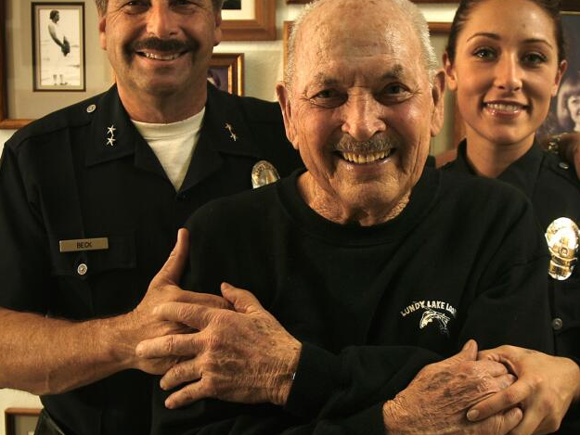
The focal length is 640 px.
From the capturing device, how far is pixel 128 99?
1.66 m

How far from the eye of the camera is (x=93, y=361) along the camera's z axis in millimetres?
1421

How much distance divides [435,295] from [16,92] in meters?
1.84

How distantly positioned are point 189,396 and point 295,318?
205 millimetres

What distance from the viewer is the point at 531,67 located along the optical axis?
1.43m

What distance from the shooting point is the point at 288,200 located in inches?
45.1

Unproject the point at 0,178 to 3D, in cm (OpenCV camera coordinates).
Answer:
(-70, -9, 166)

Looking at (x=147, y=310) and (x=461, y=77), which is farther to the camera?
(x=461, y=77)

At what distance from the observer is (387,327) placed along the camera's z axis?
1.05 m

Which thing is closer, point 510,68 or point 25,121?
point 510,68

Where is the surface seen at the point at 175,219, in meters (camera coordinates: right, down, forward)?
(-0.27, 0.01, 1.58)

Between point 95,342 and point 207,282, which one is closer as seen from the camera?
point 207,282

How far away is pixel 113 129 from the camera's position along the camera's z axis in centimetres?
165

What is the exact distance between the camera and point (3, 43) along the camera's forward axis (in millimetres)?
2322

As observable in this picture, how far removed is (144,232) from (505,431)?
0.98 metres

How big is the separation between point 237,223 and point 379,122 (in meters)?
0.31

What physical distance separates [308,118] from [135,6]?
2.30 feet

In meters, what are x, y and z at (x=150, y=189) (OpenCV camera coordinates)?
(-0.33, -0.07, 1.61)

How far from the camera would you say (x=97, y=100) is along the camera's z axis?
1.75m

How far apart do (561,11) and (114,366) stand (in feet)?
5.75

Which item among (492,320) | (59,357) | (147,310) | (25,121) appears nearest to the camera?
(492,320)

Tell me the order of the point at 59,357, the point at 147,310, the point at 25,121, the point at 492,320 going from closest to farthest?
the point at 492,320 < the point at 147,310 < the point at 59,357 < the point at 25,121

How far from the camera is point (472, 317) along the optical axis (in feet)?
3.33
